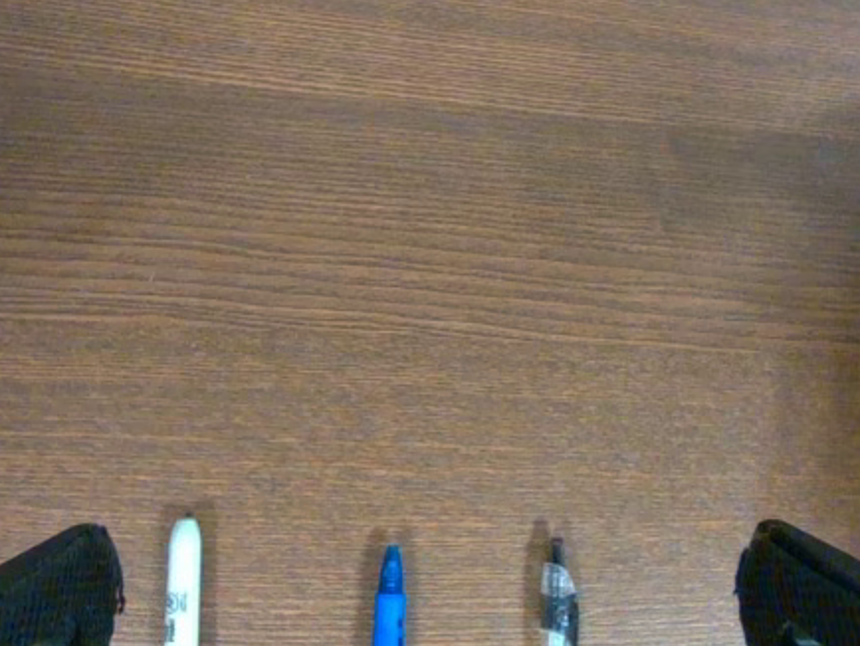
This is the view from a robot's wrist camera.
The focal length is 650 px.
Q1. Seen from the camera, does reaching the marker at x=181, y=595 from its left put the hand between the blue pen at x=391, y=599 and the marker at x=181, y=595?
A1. no

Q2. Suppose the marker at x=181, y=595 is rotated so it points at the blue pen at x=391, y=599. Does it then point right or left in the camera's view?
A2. right

